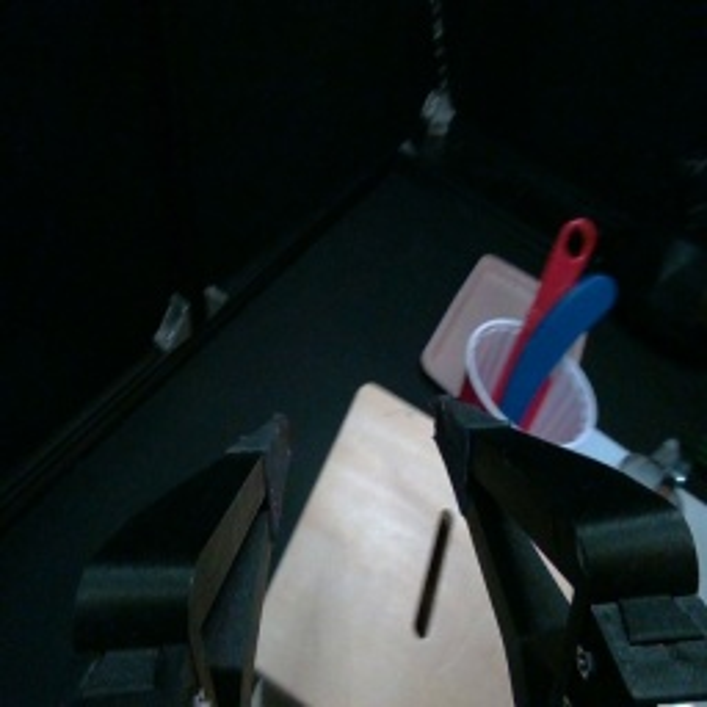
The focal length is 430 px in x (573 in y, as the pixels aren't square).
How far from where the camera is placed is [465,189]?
2.349 ft

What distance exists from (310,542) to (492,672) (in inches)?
3.99

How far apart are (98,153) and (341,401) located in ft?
0.85

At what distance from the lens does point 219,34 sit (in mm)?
369

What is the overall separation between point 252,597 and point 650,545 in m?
0.09

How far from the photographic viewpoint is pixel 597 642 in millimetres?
70

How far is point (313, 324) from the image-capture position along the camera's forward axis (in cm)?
49.2

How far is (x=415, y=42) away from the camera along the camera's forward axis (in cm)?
65.1

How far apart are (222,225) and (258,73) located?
0.12 meters

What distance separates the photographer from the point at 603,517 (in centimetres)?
7.5

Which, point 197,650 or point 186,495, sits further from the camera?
point 186,495

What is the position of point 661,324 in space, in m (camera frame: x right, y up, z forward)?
(0.386, 0.029, 0.535)

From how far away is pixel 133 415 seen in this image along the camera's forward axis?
1.275 feet

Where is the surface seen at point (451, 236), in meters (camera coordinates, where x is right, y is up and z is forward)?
(0.146, 0.133, 0.644)

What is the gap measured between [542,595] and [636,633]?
3.9 centimetres

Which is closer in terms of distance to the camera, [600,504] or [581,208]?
[600,504]

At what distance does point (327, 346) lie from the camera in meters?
0.47

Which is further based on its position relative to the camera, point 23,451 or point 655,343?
point 655,343

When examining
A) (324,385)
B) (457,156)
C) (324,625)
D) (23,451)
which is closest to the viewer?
(324,625)

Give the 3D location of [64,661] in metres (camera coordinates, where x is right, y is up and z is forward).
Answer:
(-0.190, -0.151, 0.281)

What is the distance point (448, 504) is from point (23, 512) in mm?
315

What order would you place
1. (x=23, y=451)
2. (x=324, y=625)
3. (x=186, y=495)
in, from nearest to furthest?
(x=186, y=495) → (x=324, y=625) → (x=23, y=451)

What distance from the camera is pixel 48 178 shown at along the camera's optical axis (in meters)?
0.29
